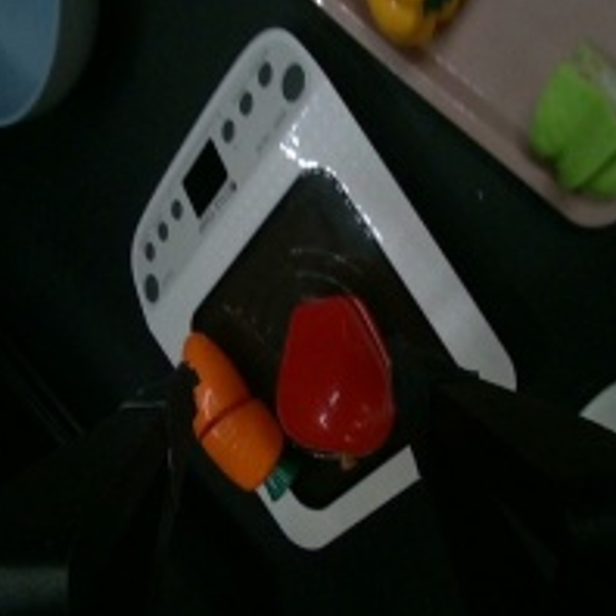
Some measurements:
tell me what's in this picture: a toy carrot and a shiny red toy fruit or veggie rest on a white device with buttons and a dark panel, with a pinkish tray holding more toy food and part of a blue bowl nearby.
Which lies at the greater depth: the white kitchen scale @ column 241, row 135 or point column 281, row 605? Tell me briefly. The more distant is point column 281, row 605.
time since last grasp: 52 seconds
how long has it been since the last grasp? it's been 52 seconds since the last grasp.
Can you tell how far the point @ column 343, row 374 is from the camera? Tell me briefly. Roughly 22.1cm from the viewpoint.
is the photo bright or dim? pretty dim and a bit blurry
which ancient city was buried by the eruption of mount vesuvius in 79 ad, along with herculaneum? that was pompeii.
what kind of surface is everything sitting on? a dark, nearly black surface
